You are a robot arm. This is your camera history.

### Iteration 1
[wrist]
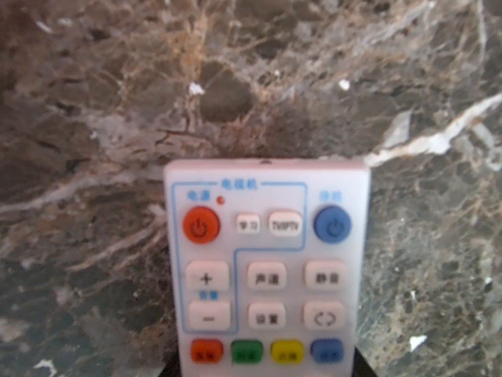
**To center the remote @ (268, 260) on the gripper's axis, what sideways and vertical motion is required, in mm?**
1 millimetre right and 49 millimetres up to line up with the remote @ (268, 260).


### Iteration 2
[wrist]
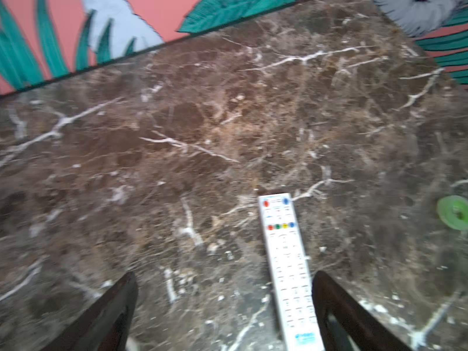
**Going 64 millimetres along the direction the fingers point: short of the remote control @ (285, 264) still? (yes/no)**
yes

